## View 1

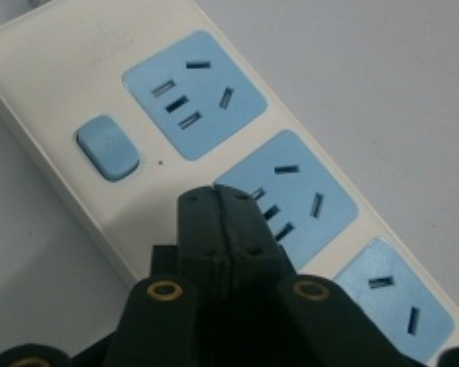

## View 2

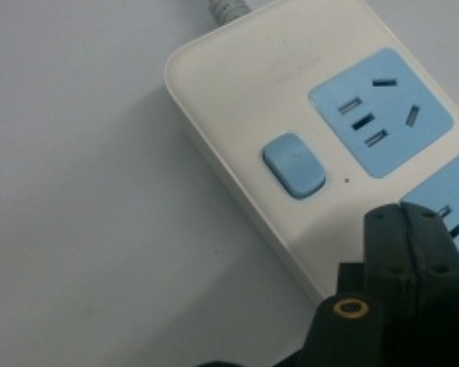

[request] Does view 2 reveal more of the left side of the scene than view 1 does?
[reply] Yes.
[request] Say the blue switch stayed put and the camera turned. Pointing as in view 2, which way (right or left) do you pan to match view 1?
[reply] Right.
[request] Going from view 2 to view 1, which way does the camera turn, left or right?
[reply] Right.
